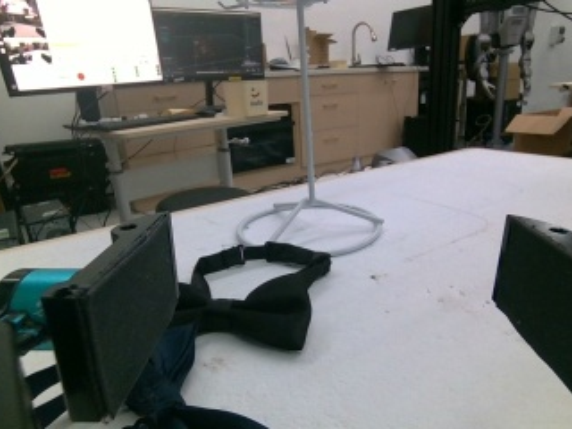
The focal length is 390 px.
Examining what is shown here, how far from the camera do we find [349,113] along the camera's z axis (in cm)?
314.9

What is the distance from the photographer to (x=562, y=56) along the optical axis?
12.669 feet

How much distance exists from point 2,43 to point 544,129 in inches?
92.89

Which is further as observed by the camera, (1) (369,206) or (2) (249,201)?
(2) (249,201)

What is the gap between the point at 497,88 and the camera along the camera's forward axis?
3288mm

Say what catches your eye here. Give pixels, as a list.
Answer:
- black bow tie (263, 299)

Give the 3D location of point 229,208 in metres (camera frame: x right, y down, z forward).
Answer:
(-0.065, -0.007, 0.452)

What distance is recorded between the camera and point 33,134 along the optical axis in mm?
2614

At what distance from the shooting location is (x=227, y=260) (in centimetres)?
30.3

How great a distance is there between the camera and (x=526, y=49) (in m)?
3.256

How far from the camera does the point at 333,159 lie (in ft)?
10.495

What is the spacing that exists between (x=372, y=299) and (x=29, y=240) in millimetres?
1555

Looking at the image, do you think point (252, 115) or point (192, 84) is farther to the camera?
point (192, 84)

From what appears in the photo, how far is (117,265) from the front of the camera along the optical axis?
0.072 m

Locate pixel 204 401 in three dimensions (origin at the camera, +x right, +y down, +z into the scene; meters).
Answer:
(-0.037, 0.085, 0.177)

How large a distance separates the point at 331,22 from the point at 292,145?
1.110m

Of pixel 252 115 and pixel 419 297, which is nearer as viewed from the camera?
pixel 419 297

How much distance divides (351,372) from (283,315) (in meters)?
0.047
